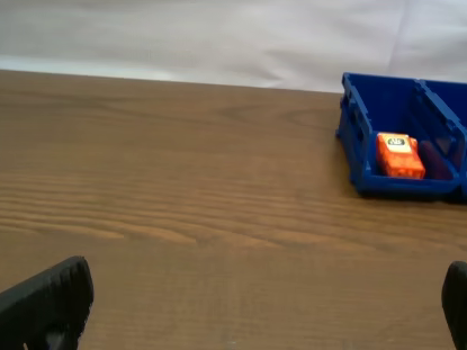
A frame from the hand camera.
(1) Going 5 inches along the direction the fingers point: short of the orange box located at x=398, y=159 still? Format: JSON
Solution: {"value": true}
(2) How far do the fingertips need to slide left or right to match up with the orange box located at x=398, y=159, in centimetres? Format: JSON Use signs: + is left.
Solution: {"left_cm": -12.6}
